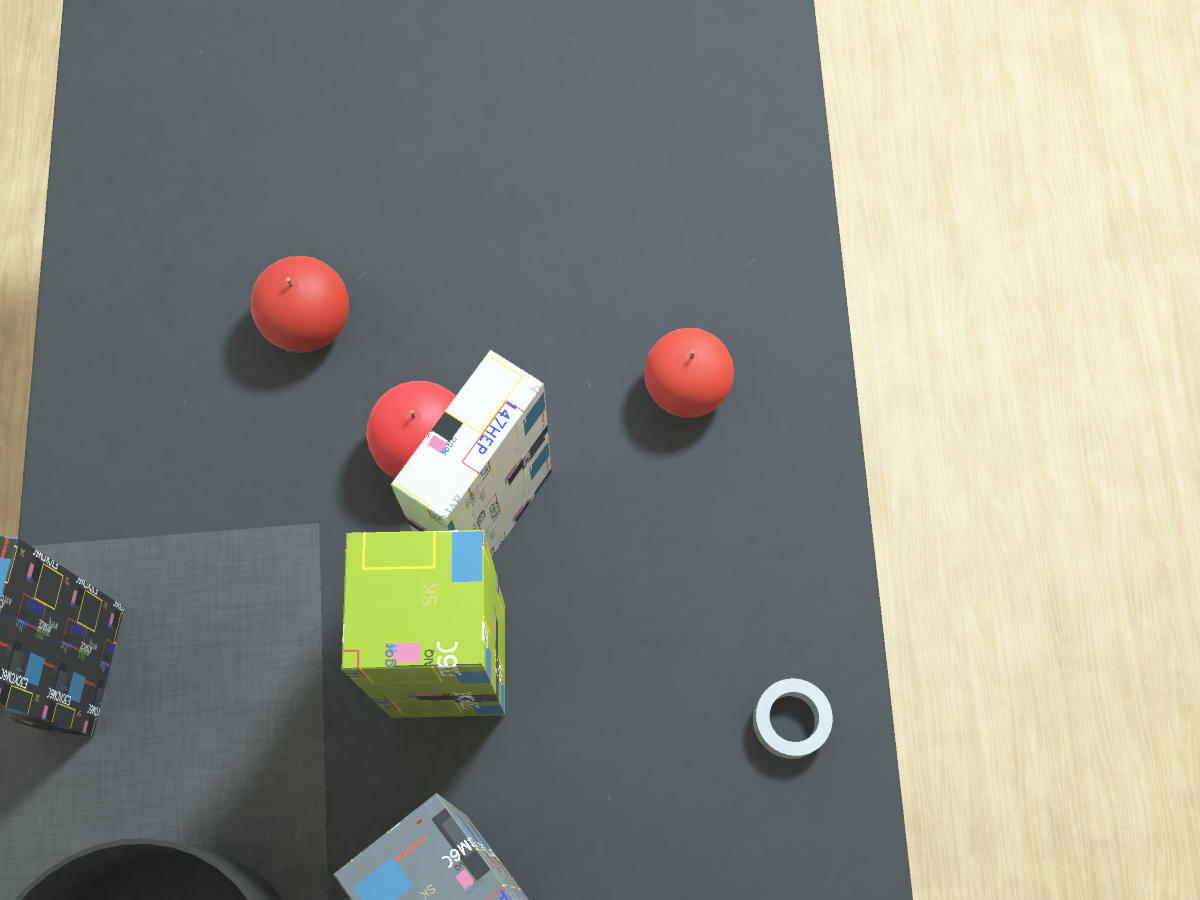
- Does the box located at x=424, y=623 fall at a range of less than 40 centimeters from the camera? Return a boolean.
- false
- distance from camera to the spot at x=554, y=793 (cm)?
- 90.3 centimeters
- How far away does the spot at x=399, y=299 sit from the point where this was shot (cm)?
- 101.0 centimeters
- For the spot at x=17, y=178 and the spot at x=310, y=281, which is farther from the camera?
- the spot at x=17, y=178
